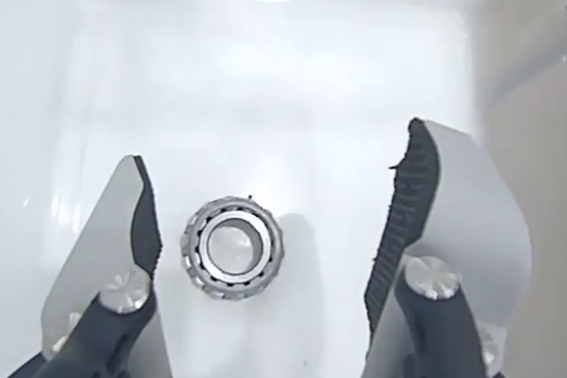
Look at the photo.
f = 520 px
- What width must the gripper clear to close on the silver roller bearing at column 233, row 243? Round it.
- 4 centimetres
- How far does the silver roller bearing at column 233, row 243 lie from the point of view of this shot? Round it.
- 19 centimetres
